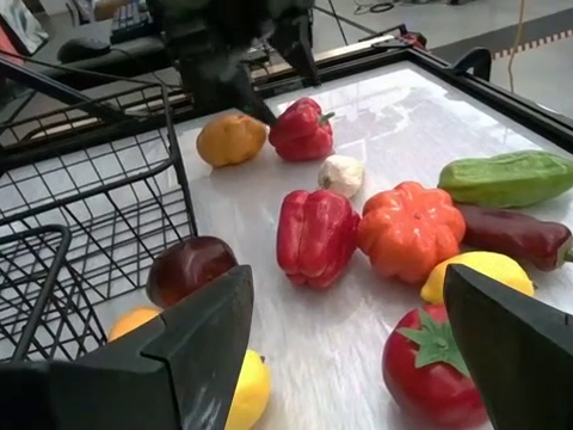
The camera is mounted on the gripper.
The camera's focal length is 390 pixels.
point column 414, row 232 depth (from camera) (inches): 11
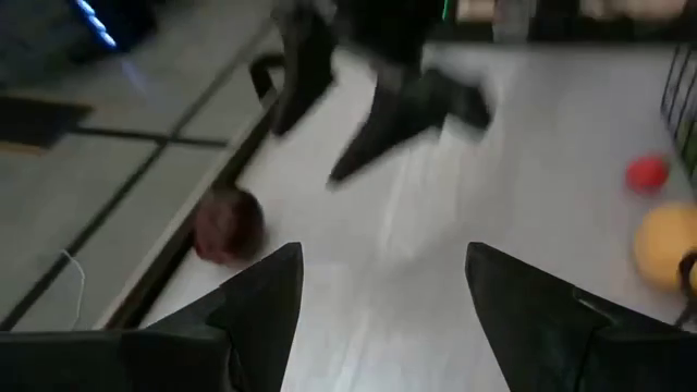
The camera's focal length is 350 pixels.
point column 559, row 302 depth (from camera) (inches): 3
